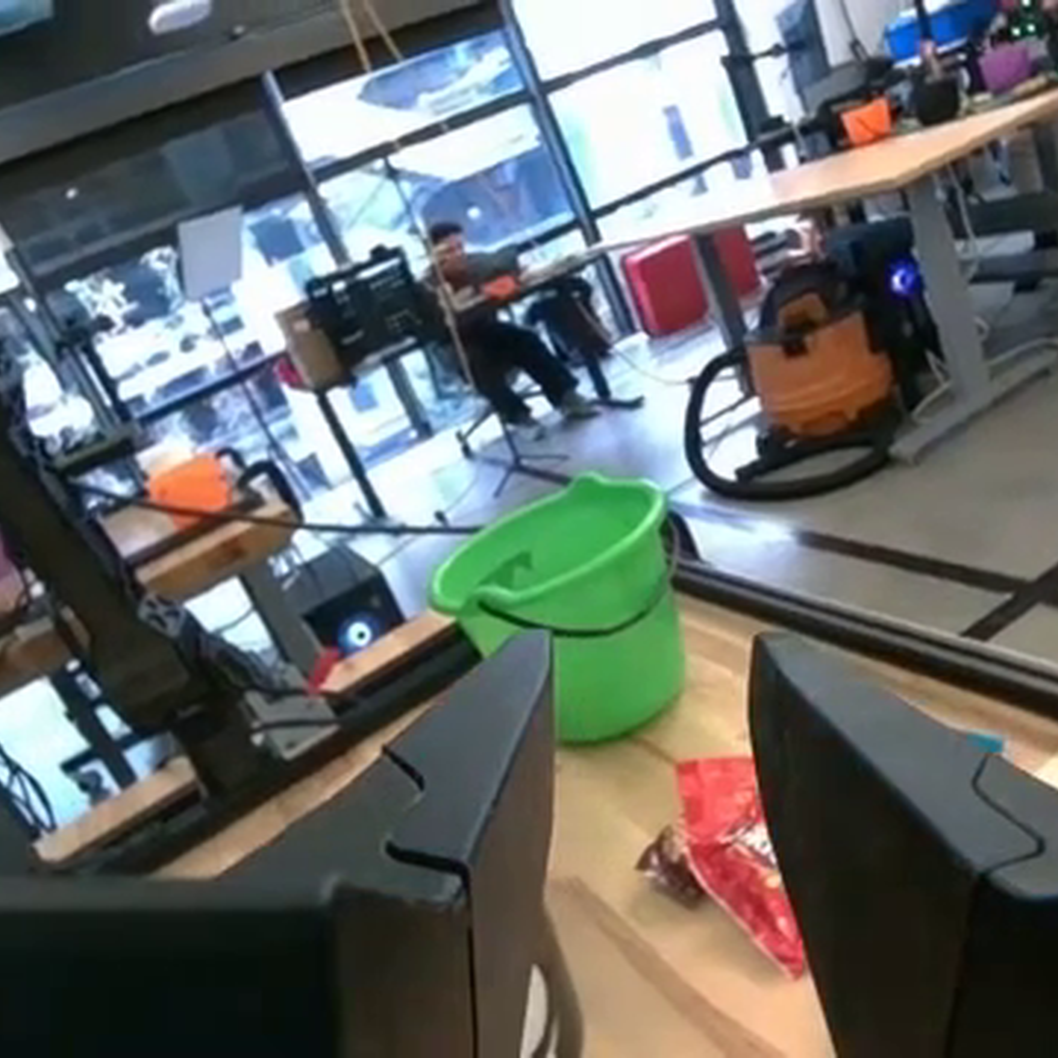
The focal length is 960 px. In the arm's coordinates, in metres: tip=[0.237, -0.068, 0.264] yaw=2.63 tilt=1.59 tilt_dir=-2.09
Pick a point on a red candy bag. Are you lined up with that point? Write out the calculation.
Red candy bag: at (724, 824)
Where the gripper would land if it went straight down: below the image
Gap right in the image: about -0.034 m
Gap up in the image: about 0.306 m
Image right, in the arm's axes = (cos(yaw), sin(yaw)) = (cos(2.63), sin(2.63)) = (-0.872, 0.490)
Image up, in the arm's axes = (-sin(yaw), cos(yaw)) = (-0.490, -0.872)
Move = gap right * image right + gap up * image up = -0.034 * (-0.872, 0.490) + 0.306 * (-0.490, -0.872) = (-0.120, -0.283) m
Goal = tip + move = (0.237, -0.068) + (-0.120, -0.283) = (0.117, -0.351) m
Distance to move = sqrt((-0.120)^2 + (-0.283)^2) = 0.307 m
Lined up (within 0.02 m)? 0.307 >= 0.02, so no
